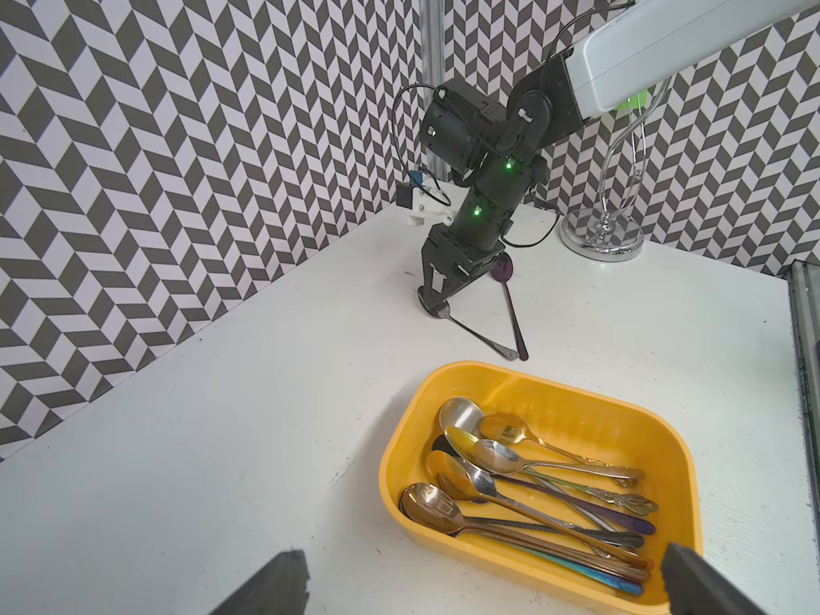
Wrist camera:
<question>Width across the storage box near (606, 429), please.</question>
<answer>About 16.2 cm across.</answer>
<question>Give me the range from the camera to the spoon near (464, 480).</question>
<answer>Around 33.3 cm.</answer>
